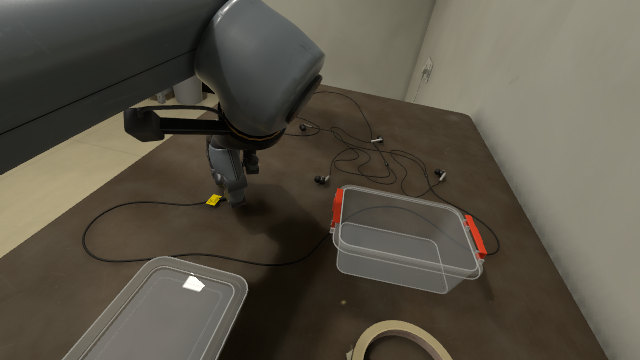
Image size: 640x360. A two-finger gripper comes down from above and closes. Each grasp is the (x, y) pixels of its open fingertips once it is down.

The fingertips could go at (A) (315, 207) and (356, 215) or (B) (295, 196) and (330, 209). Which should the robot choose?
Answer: A

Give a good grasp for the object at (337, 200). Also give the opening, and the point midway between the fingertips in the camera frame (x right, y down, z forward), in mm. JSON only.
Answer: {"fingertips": [[320, 221], [346, 226]], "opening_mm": 31, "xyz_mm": [15, 51, 341]}

